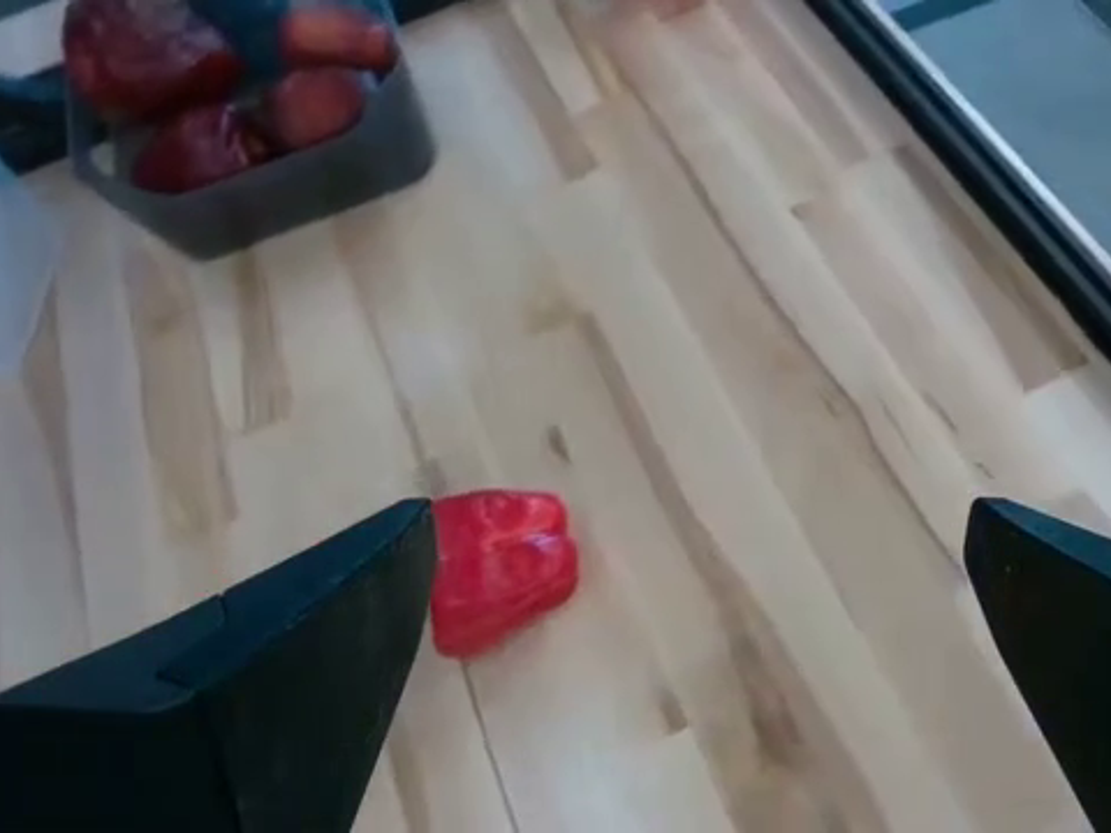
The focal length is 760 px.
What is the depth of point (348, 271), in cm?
47.0
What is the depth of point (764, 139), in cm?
47.8
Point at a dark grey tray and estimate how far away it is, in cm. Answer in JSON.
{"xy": [366, 163], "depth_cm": 46.7}
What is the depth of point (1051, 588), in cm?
8.8
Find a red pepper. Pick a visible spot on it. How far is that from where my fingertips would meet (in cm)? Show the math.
Where the fingertips would meet: at (723, 546), depth ≈ 10.9 cm
Red pepper: at (505, 544), depth ≈ 32.9 cm
Forward = object depth − fingertip depth = 32.9 − 10.9 = 22.0 cm
Right of the fingertips ≈ -7.3 cm
Down from the fingertips ≈ 3.7 cm
Total distance = √(forward² + right² + down²) = √(22.0² + (-7.3)² + 3.7²) = 23.5 cm
